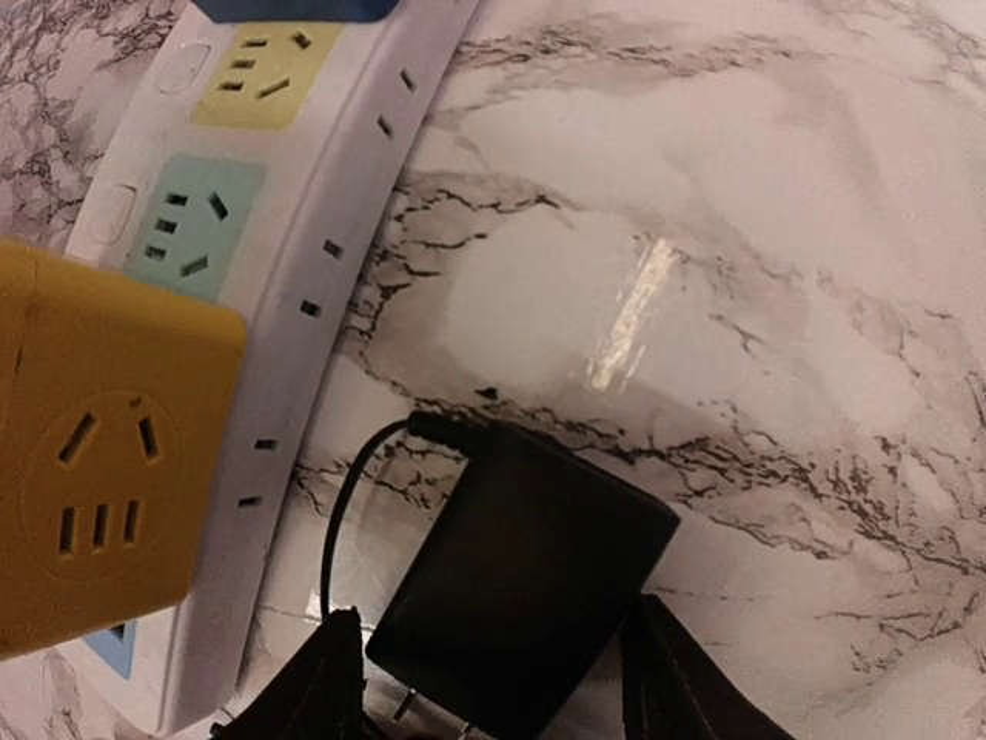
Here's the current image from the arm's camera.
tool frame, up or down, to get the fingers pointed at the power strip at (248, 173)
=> up
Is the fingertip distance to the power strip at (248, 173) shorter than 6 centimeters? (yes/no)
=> no
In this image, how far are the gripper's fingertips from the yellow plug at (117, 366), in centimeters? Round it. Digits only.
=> 8
